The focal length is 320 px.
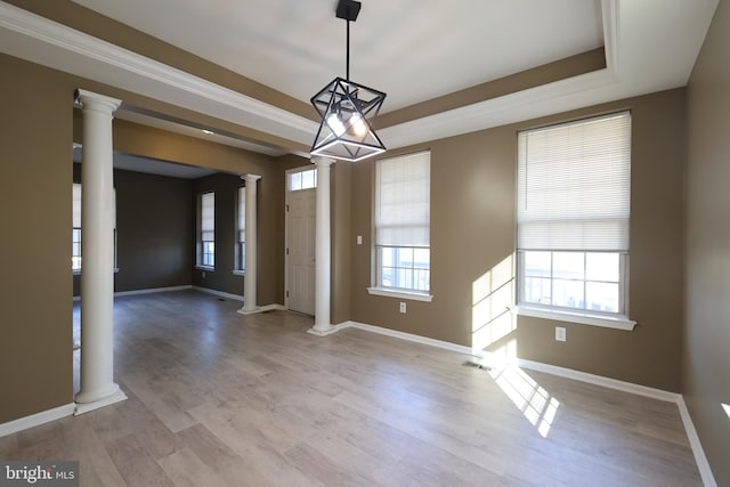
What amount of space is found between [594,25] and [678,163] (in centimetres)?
128

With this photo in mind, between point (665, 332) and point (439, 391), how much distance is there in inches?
75.0

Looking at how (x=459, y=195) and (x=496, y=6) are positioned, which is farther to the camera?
(x=459, y=195)

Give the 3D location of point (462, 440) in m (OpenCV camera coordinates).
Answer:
(0.64, 1.29, 2.12)

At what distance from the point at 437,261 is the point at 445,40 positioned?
2.34 m

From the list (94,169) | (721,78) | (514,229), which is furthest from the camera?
(514,229)

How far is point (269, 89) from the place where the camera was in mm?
3369

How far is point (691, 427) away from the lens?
2.16 m

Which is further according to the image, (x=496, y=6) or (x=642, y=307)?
(x=642, y=307)

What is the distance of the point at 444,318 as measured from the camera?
3934 mm

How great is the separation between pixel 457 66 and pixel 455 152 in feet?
3.38

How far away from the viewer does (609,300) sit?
2.95m

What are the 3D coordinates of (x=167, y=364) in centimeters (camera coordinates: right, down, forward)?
(-205, 125, 336)

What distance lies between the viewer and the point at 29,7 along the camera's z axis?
200cm

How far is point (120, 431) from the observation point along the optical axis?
2199 mm

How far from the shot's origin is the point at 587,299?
305 cm

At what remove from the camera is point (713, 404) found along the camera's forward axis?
1.72m

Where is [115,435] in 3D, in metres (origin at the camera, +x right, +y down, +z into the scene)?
(-1.66, 1.28, 2.16)

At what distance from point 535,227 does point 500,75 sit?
1.53 metres

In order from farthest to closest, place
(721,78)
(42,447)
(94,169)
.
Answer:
1. (94,169)
2. (42,447)
3. (721,78)

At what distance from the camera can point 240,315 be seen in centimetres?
549

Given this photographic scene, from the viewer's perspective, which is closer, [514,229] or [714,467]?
[714,467]

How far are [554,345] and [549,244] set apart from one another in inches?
38.6
